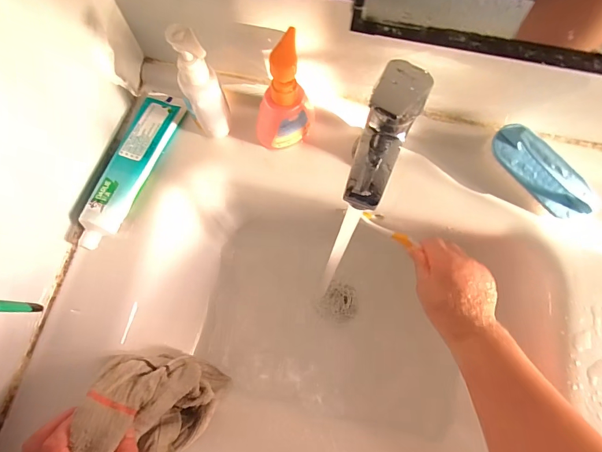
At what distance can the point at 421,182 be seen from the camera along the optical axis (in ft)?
1.42

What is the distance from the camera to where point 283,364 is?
1.572 ft

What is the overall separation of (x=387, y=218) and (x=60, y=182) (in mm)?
357

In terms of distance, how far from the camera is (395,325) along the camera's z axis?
0.49 metres

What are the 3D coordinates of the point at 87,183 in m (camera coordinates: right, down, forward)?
(-0.230, -0.046, 0.391)

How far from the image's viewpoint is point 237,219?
1.656 feet

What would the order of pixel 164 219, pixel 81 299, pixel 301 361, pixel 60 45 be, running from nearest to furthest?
pixel 60 45
pixel 81 299
pixel 164 219
pixel 301 361

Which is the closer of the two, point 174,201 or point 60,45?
point 60,45

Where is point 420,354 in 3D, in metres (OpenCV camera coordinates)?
(0.157, 0.168, 0.474)

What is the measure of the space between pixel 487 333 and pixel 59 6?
0.49m

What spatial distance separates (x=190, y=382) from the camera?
0.38 m

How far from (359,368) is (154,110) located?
41.5 cm

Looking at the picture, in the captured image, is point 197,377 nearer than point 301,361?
Yes

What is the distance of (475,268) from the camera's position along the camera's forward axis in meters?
0.39

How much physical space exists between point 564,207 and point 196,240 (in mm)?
431

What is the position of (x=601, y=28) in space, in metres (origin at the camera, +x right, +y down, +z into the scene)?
(0.323, -0.213, 0.390)

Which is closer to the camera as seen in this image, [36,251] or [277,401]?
[36,251]

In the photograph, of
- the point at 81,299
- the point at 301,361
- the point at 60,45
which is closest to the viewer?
the point at 60,45

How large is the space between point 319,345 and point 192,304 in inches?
6.91

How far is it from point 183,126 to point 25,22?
17.6cm

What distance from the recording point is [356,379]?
476 mm

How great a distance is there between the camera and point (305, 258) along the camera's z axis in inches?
20.13

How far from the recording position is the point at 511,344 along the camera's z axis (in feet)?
1.11
